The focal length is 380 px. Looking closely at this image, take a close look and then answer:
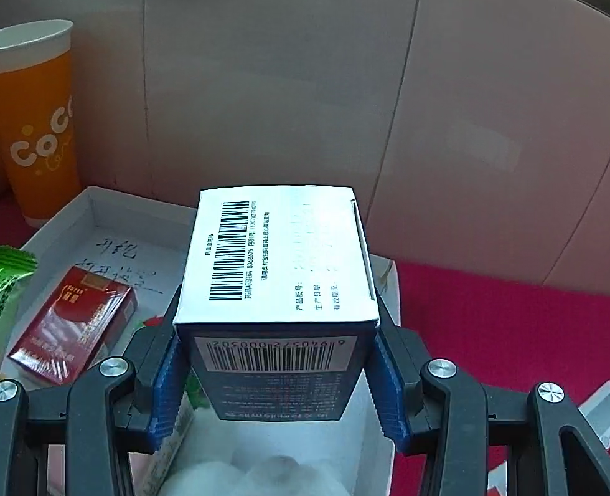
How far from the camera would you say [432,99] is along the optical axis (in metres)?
0.244

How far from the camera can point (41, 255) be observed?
0.230m

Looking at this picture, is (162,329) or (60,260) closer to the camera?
(162,329)

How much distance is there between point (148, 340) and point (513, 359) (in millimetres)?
274

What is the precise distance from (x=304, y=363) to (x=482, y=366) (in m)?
0.213

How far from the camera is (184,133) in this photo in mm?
290

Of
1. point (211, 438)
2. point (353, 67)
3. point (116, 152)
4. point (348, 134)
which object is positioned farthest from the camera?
point (116, 152)

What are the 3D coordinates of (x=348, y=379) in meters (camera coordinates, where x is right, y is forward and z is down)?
(0.013, 0.110, 0.039)

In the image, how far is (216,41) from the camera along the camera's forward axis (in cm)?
23.9

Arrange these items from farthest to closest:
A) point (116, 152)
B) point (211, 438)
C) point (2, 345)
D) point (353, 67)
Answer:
point (116, 152)
point (353, 67)
point (211, 438)
point (2, 345)

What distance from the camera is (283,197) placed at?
0.114 meters

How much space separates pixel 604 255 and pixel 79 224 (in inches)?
18.82

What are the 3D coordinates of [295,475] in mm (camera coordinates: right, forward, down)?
(-2, 133, 90)

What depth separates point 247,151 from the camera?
293mm

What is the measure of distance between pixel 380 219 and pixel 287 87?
0.130 metres

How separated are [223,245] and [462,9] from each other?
0.726 feet

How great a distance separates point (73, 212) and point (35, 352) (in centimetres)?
12.2

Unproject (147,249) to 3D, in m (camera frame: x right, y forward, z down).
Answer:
(-0.124, 0.287, 0.003)

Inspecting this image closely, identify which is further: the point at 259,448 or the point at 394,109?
the point at 394,109

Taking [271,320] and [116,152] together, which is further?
[116,152]

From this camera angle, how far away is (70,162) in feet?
0.880

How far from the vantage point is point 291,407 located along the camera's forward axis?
0.124m

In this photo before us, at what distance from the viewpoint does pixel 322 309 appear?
0.088m
